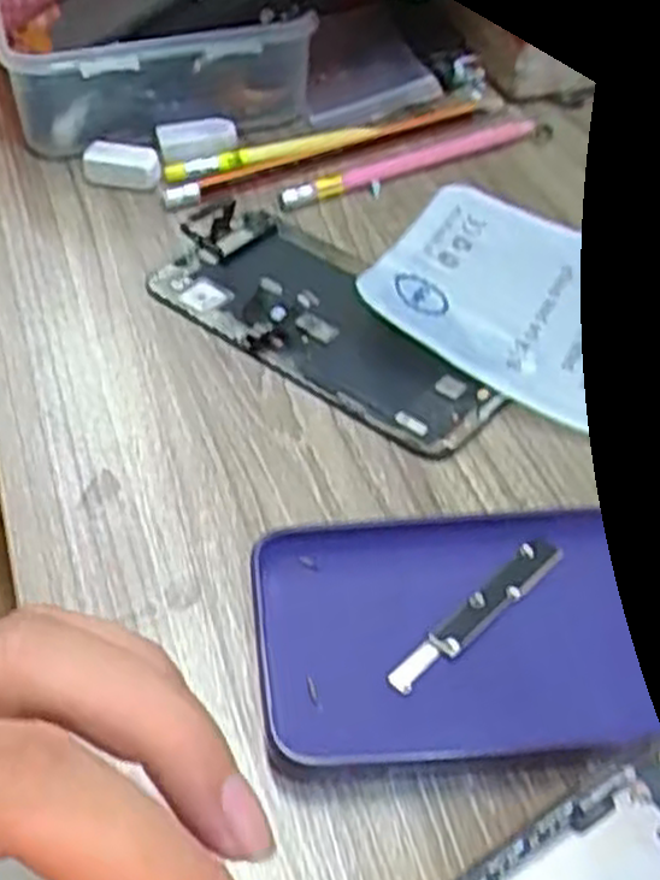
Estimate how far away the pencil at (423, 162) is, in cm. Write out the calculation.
Opposite edges: (278, 203), (536, 123)
Physical size parallel to the image plane ~ 11.5 cm
Apparent size = sqrt((536 - 278)**2 + (203 - 123)**2) = 270 px
Focal length ~ 950 px
Distance from the camera = focal length * physical size / apparent size = 950 * 11.5 / 270 = 40.5 cm
